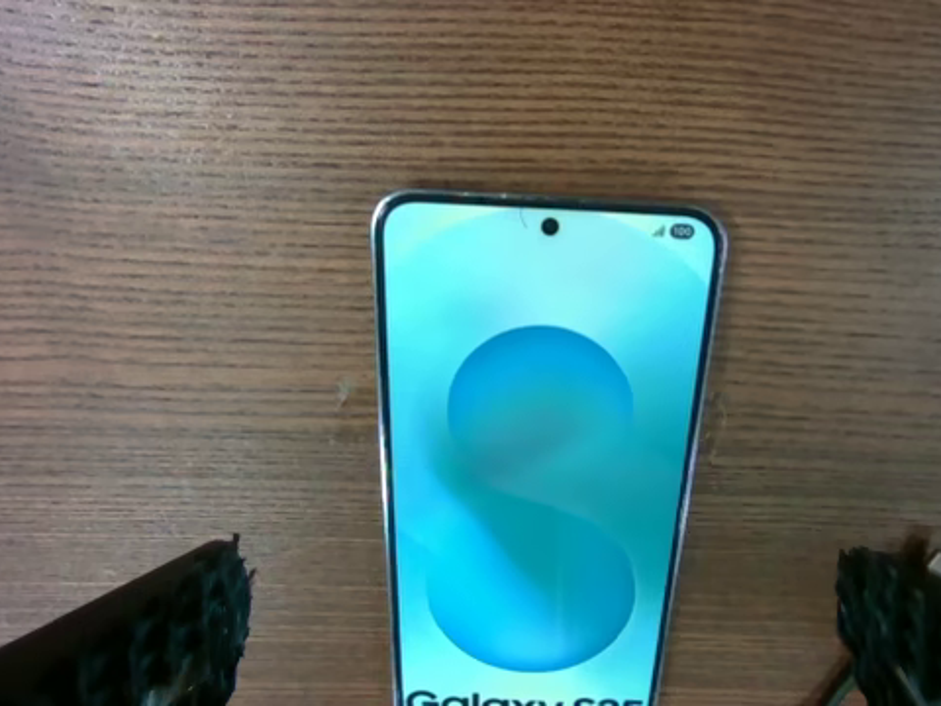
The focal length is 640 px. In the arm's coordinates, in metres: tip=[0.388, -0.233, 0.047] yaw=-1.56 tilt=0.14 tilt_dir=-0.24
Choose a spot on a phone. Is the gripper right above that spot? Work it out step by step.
Phone: at (553, 432)
Where the gripper would land: (544, 435)
Gap right in the picture: about 0.002 m
Gap up in the picture: about 0.001 m
Picture right, in the arm's axes = (cos(yaw), sin(yaw)) = (cos(-1.56), sin(-1.56)) = (0.011, -1.000)
Picture up, in the arm's axes = (-sin(yaw), cos(yaw)) = (1.000, 0.011)
Move = gap right * picture right + gap up * picture up = 0.002 * (0.011, -1.000) + 0.001 * (1.000, 0.011) = (0.001, -0.002) m
Goal = tip + move = (0.388, -0.233) + (0.001, -0.002) = (0.389, -0.235) m
Length of the move = sqrt(0.001^2 + (-0.002)^2) = 0.002 m
Lined up (within 0.02 m)? 0.002 < 0.02, so yes
